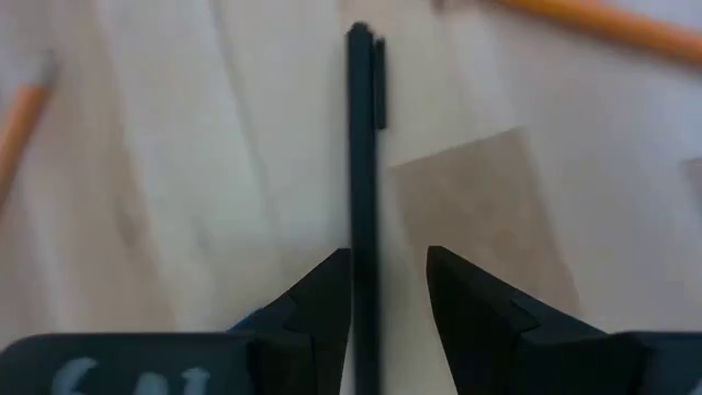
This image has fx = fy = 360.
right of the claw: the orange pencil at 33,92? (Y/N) N
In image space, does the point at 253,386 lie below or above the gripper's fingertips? below
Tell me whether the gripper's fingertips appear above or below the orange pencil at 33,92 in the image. below
